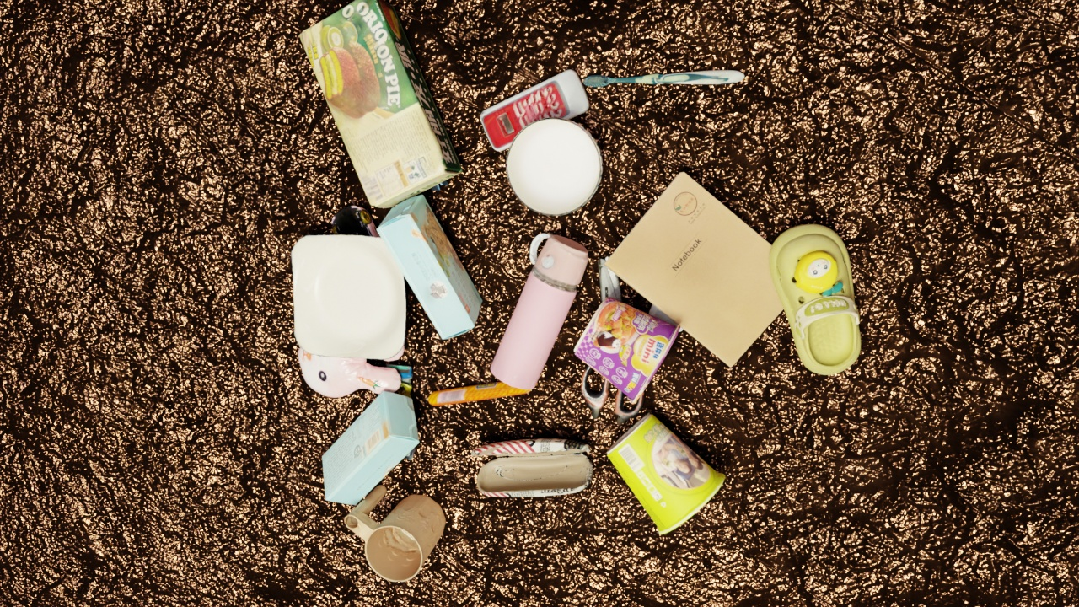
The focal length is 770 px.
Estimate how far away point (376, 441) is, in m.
1.047
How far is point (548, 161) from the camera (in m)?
0.918
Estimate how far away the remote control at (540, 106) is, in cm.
96.6
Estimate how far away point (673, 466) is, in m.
0.936
